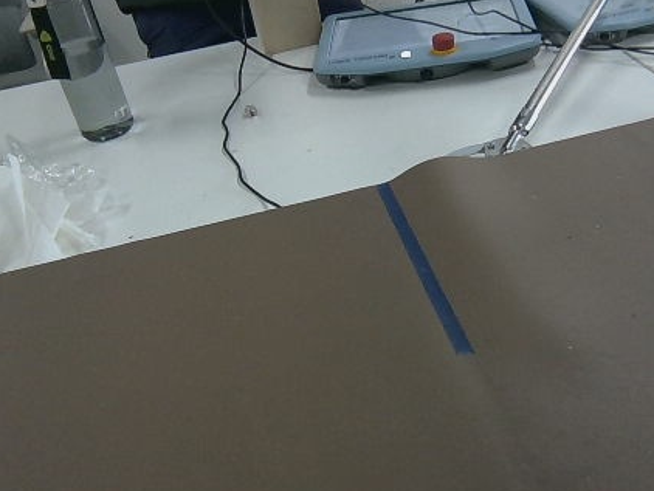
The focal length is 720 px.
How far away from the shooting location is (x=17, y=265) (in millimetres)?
716

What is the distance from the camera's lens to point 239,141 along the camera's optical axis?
2.937 ft

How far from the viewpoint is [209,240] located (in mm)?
539

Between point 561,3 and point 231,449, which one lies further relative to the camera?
point 561,3

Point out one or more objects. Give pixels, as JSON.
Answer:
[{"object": "water bottle", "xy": [75, 37]}]

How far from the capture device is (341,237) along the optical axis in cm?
51.4

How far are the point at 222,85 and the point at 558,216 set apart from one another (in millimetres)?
672

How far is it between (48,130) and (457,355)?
2.591 ft

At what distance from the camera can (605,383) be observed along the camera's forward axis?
0.370m

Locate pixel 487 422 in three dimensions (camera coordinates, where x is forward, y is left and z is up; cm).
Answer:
(36.4, -8.2, -9.0)

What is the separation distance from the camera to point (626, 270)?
0.436m

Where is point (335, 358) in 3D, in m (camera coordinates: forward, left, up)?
(0.420, -0.005, -0.066)

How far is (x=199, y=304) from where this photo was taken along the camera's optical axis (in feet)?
1.583

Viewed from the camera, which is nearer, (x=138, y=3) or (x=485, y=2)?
(x=485, y=2)

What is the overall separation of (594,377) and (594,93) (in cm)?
56.0

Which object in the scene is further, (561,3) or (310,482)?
(561,3)

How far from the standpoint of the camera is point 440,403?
1.245ft

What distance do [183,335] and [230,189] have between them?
1.198 ft
